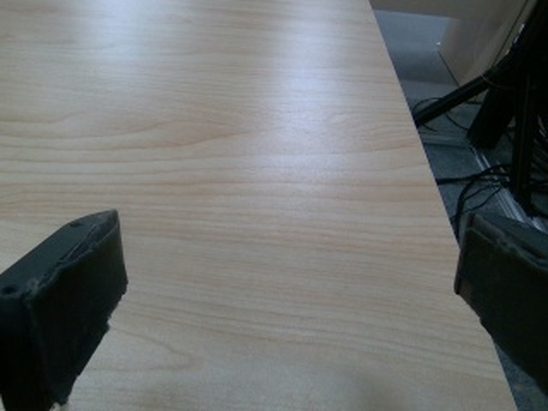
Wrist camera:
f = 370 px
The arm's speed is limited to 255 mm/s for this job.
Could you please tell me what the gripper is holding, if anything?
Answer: Nothing, it's empty
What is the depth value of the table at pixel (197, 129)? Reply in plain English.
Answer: The range from the camera to the table at pixel (197, 129) is 8.2 inches.
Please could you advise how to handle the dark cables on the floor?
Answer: Keep clear to avoid snagging them
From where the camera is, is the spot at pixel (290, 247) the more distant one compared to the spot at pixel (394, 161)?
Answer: Nope.
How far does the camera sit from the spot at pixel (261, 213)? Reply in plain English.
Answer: Measured from the camera, the spot at pixel (261, 213) is 6.5 inches away.
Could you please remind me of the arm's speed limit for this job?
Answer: 255 mm/s
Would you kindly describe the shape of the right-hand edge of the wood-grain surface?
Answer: The right-hand edge is a straight line that runs diagonally in the view.
